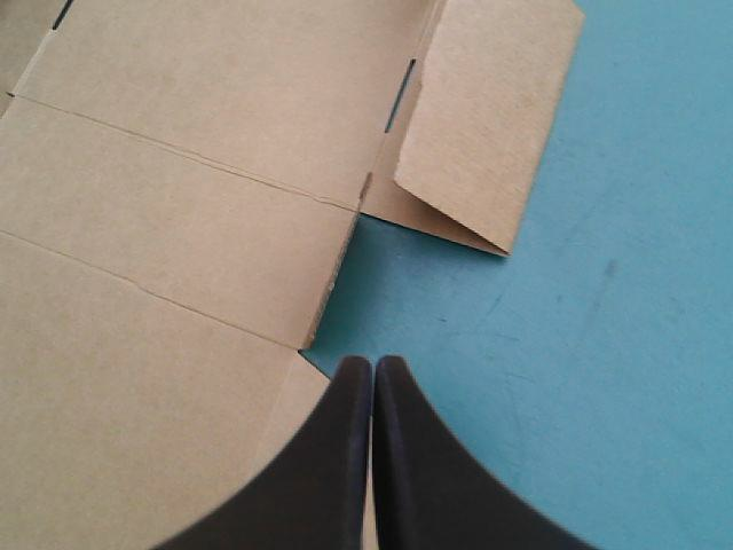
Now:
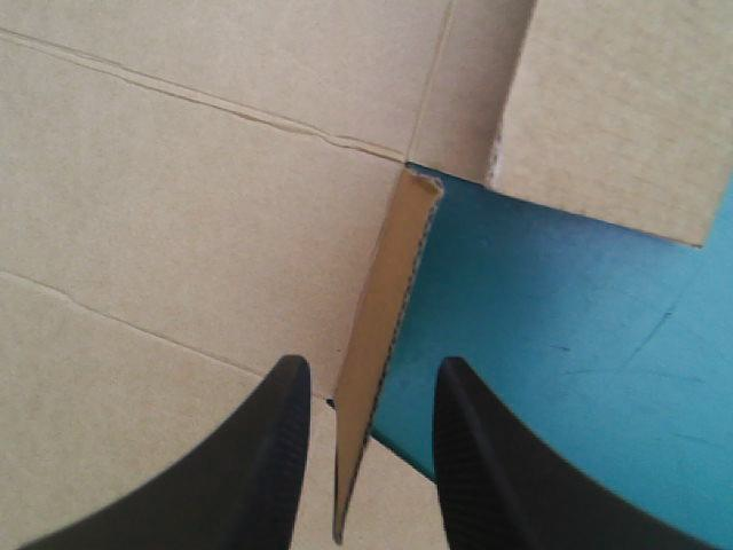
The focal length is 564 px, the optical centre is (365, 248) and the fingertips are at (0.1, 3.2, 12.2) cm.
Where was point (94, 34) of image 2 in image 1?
[187, 139]
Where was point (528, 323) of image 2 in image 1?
[422, 305]
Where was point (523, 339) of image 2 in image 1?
[420, 315]
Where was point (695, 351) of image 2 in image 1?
[513, 321]
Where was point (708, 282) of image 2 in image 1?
[517, 282]
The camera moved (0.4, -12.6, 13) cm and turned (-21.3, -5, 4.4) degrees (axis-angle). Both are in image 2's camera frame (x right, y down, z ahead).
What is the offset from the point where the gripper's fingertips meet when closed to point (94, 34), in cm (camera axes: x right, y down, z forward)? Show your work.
Match in image 1: (187, 139)
Lens distortion: small
Without the rotation = (187, 139) rotated by (21.3, 5, -4.4) degrees = (200, -86)
Disparity in y = -86 - 34 = -120 px
Pixels from centre = -86 - 248 = -334 px
Depth = (focal length * move down - pixels from centre * move ahead) / disparity = (564 * (-12.6) - (-334) * 13) / (-120) = (-7106.4 - (-4342)) / (-120) = -2764.4 / (-120) = 23.0 cm
Right of the camera: about -10.9 cm
Down from the camera: about -8.6 cm
Offset = (right, down, depth) - fingertips = (-10.9, -8.6, 23.0) - (0.1, 3.2, 12.2) = (-11.0, -11.8, 10.8) cm
Would the fingertips close on that exact spot? no
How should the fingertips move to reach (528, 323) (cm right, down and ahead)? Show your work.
Match in image 1: (422, 305)
Lens distortion: small
Without the rotation = (422, 305) rotated by (21.3, 5, -4.4) degrees = (472, 84)
Disparity in y = 84 - 323 = -239 px
Pixels from centre = 84 - 248 = -164 px
Depth = (focal length * move down - pixels from centre * move ahead) / disparity = (564 * (-12.6) - (-164) * 13) / (-239) = (-7106.4 - (-2132)) / (-239) = -4974.4 / (-239) = 20.8 cm
Right of the camera = (x - centre x) * depth / focal length = (528 - 365) * 20.8 / 564 = 6.0 cm
Down from the camera = (y - centre y) * depth / focal length = (323 - 248) * 20.8 / 564 = 2.8 cm
Offset = (right, down, depth) - fingertips = (6.0, 2.8, 20.8) - (0.1, 3.2, 12.2) = (5.9, -0.4, 8.6) cm
Would the fingertips close on that exact spot? no
